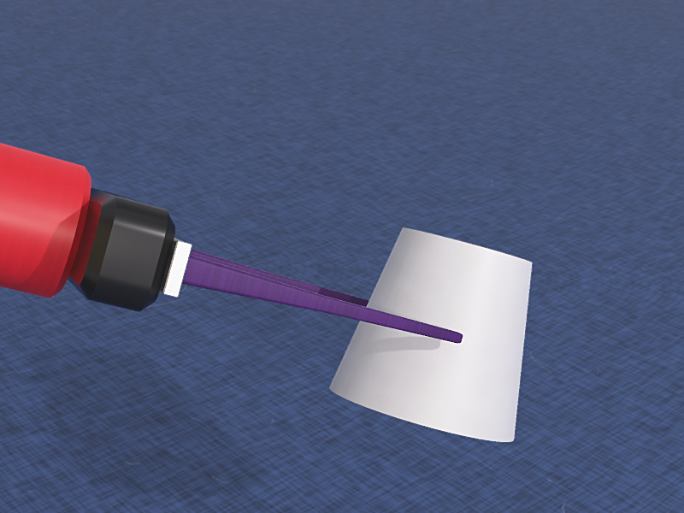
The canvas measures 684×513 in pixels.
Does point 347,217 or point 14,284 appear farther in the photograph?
point 347,217

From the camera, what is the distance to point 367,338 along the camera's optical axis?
515mm

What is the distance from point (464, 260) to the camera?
0.50m

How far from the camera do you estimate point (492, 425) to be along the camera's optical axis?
0.50 meters

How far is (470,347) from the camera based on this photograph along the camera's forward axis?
49.9 centimetres

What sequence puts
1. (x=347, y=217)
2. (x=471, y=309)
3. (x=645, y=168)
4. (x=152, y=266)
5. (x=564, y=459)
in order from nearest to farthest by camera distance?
(x=152, y=266) → (x=471, y=309) → (x=564, y=459) → (x=347, y=217) → (x=645, y=168)

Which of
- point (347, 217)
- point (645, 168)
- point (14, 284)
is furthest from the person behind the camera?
point (645, 168)

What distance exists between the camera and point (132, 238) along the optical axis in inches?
16.59

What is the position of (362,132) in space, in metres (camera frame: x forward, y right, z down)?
(1.274, 0.022, -0.135)

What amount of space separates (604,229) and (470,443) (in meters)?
0.38

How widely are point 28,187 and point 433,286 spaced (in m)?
0.17

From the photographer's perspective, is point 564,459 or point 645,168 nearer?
point 564,459

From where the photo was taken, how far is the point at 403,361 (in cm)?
49.9

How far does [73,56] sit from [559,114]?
2.014 ft

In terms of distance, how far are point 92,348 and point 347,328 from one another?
185 mm

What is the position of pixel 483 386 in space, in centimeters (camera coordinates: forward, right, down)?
(50.0, 6.0, 5.5)

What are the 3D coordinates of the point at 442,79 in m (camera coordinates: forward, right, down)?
(1.468, 0.126, -0.221)

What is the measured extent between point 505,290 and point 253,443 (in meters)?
0.27

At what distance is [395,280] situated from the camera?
51.5 centimetres

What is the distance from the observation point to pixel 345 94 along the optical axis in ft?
4.58

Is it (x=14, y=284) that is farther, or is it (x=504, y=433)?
(x=504, y=433)

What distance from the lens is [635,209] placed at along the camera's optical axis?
1108 millimetres

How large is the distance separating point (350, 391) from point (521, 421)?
284 millimetres
